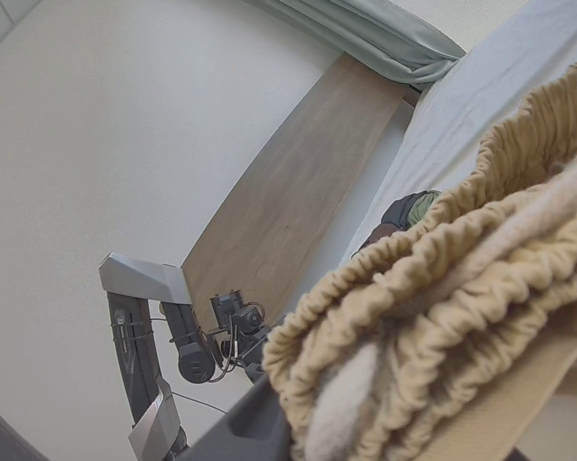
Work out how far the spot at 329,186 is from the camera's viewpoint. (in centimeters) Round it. 105cm
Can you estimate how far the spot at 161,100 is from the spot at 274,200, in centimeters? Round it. 69cm
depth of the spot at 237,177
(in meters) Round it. 1.05m
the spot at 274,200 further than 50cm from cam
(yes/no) yes
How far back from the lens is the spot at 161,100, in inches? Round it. 42in
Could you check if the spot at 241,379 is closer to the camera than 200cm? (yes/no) yes
